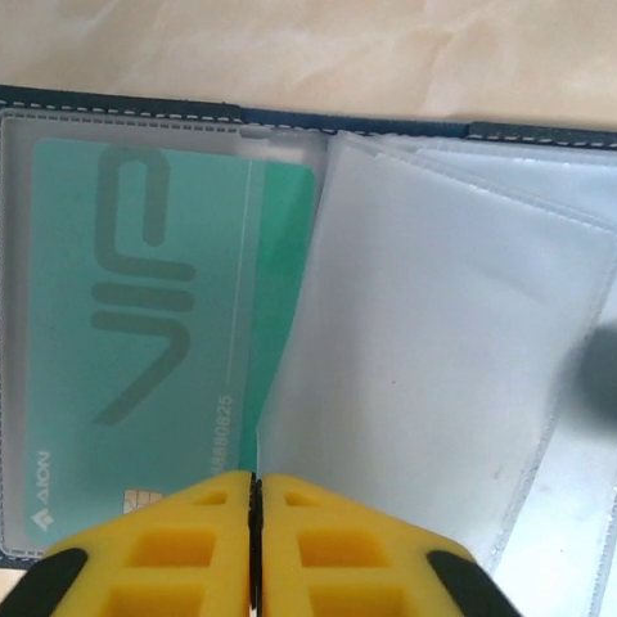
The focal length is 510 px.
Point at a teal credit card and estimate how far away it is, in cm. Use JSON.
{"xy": [166, 260], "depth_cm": 11.1}
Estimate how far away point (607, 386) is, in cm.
10.3
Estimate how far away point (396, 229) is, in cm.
10.2
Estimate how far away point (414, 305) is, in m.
0.104
